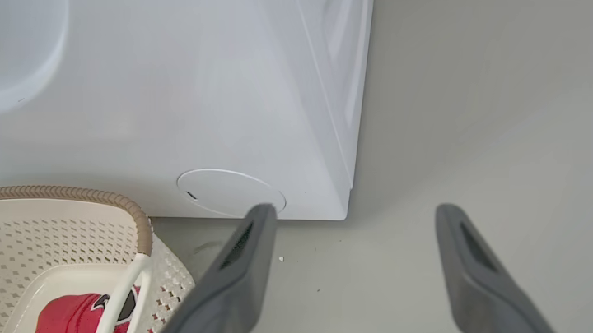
Input: Range to point 587,316? No need to be exact. Tell me briefly.
Output: 358 mm or so.
Input: Range to point 14,212? No need to be exact. Tell me briefly.
Output: Its depth is about 472 mm.
Input: Give me the range from the camera to point 525,224. No need to be exact. Tell me briefly.
Output: It's roughly 427 mm from the lens.
Input: From the camera's viewpoint, is point 587,312 closer in than point 292,55?
Output: No.
Input: camera to point 77,1 distance pls
No need to be exact. Tell me briefly.
Output: About 256 mm from the camera.
